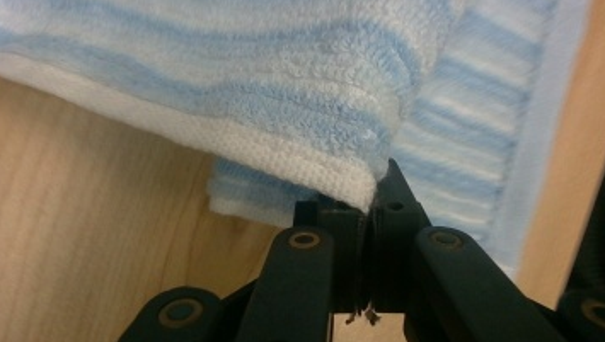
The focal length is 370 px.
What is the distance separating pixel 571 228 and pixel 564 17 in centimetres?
8.4

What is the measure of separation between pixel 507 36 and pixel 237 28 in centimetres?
10.2

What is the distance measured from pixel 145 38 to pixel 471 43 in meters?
0.112

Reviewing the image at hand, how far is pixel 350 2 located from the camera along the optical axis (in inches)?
3.77

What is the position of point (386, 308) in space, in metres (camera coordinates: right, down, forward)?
(0.019, 0.031, 0.082)

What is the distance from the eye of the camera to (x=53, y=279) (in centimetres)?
11.9

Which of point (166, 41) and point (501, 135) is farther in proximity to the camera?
point (501, 135)

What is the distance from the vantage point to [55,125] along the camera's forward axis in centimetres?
11.8

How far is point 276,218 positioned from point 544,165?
0.358ft

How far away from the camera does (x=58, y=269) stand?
0.389 feet

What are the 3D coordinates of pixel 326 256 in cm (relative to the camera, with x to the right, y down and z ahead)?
(0.5, 1.6, 6.9)

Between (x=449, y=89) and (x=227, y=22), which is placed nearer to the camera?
(x=227, y=22)

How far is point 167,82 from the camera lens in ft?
0.325

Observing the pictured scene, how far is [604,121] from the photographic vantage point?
0.143 meters

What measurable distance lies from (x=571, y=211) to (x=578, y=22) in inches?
2.96

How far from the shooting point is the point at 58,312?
0.119m

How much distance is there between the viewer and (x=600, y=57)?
0.142 meters

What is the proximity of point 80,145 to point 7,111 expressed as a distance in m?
0.023

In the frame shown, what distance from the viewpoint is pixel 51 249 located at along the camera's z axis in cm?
11.8

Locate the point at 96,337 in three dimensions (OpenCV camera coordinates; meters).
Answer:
(-0.066, 0.053, 0.121)

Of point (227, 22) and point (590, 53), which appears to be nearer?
point (227, 22)
